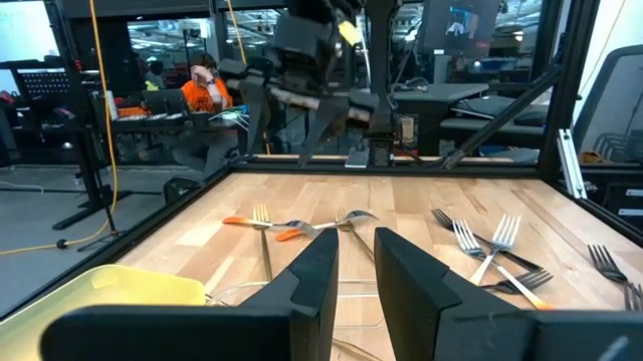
Question: Along the line the hand is pointing, how far ahead of the fingertips does the orange handle located at (286, 235) lie? Measure in meters.
Answer: Around 0.34 meters to go.

Question: Which way should the end effector shift to line up with the orange handle located at (286, 235), left or right?
Answer: Left, no doubt.

